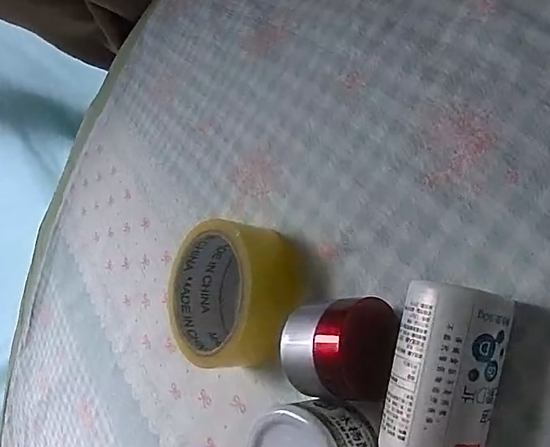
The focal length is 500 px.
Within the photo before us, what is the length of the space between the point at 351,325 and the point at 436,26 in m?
0.18

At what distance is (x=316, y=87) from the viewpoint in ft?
1.09

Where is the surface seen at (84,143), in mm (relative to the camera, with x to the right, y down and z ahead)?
(-270, -118, 663)

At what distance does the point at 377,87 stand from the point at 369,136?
0.03 m

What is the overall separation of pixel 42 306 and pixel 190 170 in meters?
0.39

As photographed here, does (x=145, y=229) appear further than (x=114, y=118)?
No

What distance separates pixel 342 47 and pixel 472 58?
3.97 inches

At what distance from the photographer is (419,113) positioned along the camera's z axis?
0.27m

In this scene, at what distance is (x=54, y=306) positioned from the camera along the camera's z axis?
629mm

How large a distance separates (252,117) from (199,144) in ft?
0.22

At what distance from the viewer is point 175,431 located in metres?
0.38

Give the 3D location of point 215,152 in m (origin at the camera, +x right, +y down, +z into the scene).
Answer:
(-0.050, -0.058, 0.404)

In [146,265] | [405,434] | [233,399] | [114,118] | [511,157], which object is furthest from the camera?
[114,118]

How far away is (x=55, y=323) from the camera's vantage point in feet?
2.04

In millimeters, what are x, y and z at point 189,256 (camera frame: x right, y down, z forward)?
(-60, 21, 345)

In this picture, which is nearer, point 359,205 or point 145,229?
point 359,205

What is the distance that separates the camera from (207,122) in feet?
1.40

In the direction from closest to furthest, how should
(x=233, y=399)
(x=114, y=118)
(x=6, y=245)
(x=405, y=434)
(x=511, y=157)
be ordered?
(x=405, y=434) < (x=511, y=157) < (x=233, y=399) < (x=114, y=118) < (x=6, y=245)

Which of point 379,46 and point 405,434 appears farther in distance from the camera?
point 379,46

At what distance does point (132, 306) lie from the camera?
46.1 centimetres

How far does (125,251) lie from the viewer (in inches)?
19.34

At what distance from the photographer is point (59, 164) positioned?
3.074 ft

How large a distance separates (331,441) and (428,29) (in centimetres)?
23.4
